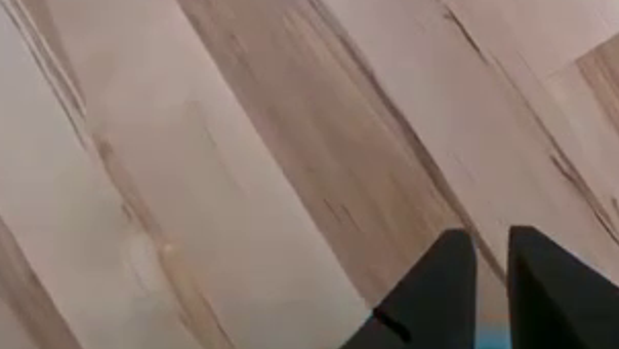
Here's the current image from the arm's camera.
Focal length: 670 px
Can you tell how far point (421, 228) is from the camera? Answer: Approx. 8.7 inches.
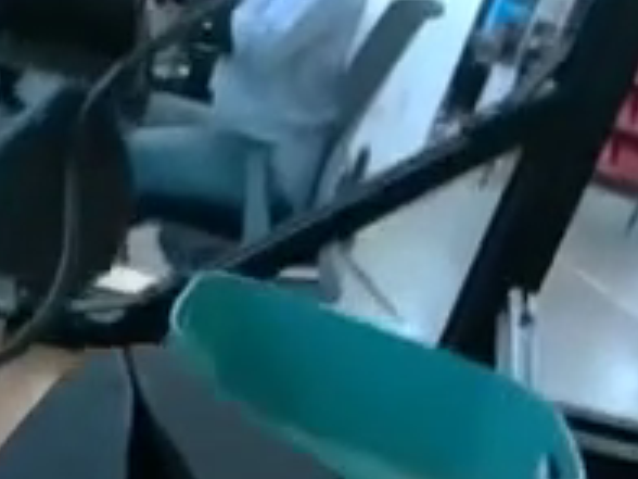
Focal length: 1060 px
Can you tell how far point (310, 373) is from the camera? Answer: Approx. 25.5 inches.
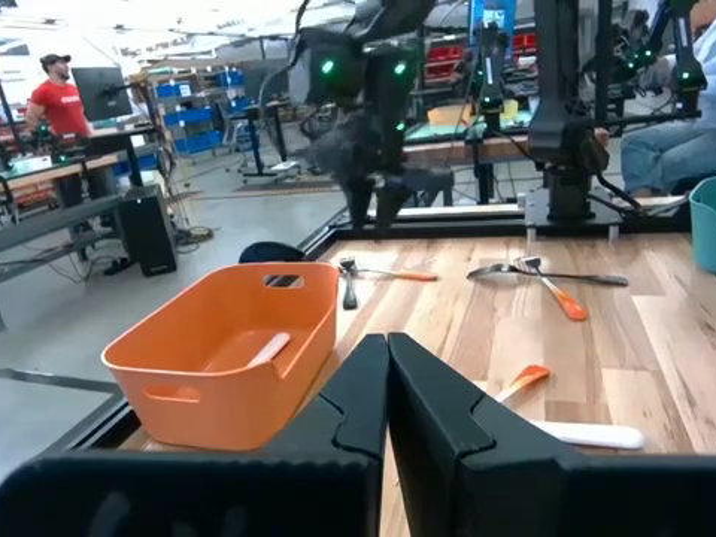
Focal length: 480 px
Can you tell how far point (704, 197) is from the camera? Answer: Approx. 23.9 inches.
